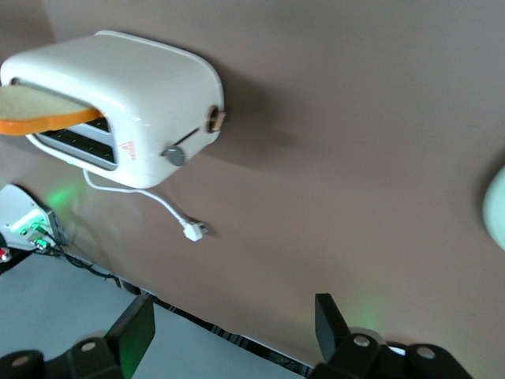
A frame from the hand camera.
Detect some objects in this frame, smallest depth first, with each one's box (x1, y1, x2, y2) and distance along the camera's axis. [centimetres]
1. bread slice: [0, 84, 103, 136], 29.8 cm
2. white electronic device: [0, 31, 225, 189], 32.5 cm
3. white electronic device: [0, 184, 68, 251], 84.1 cm

